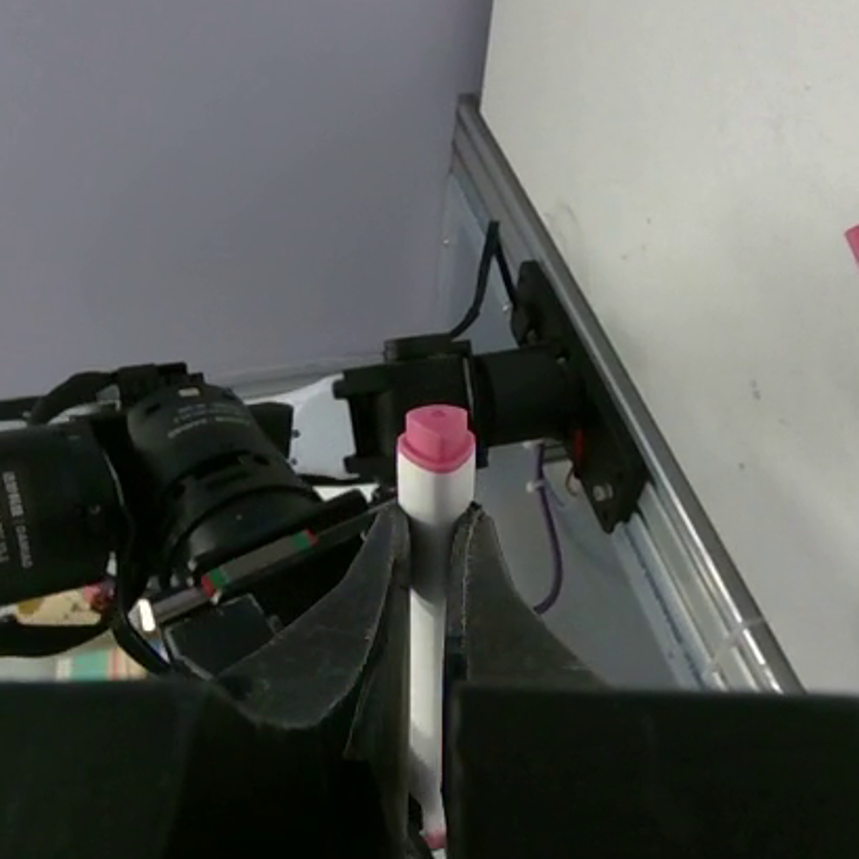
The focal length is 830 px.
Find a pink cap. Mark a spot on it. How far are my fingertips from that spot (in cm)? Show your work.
Where the fingertips would meet: pixel (439, 527), depth ≈ 14.9 cm
Pink cap: pixel (436, 441), depth ≈ 12.9 cm
Ahead = object depth − fingertip depth = 12.9 − 14.9 = -2.0 cm
Right of the fingertips ≈ 0.0 cm
Down from the fingertips ≈ -1.6 cm
Distance = √(ahead² + right² + down²) = √((-2.0)² + 0.0² + (-1.6)²) = 2.6 cm
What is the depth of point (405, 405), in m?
0.48
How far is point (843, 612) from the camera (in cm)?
33.3
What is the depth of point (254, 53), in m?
0.62
